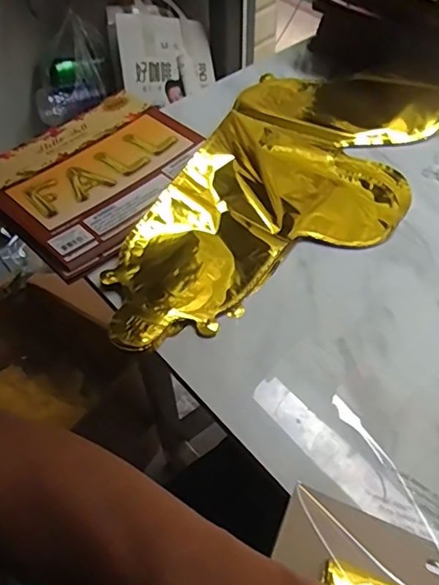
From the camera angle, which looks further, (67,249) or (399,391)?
(67,249)

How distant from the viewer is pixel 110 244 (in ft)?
1.440

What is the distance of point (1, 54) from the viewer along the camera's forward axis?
1.009 metres

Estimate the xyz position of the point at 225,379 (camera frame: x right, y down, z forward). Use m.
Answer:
(0.004, 0.062, 0.371)

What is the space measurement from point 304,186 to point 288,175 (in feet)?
0.063

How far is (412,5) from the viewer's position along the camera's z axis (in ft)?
1.710

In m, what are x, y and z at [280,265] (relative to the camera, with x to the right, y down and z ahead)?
(0.050, -0.022, 0.435)

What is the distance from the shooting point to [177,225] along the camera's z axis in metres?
0.454

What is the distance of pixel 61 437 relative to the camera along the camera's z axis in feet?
0.862

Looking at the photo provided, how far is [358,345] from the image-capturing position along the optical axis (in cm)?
38.8

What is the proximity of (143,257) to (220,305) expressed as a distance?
79 mm

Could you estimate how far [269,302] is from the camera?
41.0 cm

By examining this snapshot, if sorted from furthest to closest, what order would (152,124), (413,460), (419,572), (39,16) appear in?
(39,16), (152,124), (413,460), (419,572)

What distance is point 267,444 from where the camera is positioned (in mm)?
345

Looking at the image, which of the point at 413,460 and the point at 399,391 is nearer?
the point at 413,460

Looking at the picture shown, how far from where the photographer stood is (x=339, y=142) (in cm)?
54.1

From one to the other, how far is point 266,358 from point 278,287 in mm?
68

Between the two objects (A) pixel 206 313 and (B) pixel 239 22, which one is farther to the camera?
(B) pixel 239 22

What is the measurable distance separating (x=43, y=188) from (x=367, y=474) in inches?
14.32

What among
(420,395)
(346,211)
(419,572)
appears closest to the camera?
(419,572)

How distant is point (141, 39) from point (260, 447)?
80.5 centimetres

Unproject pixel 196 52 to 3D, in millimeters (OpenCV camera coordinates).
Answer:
(-44, -463, 1026)

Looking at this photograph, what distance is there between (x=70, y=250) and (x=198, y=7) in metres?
0.812
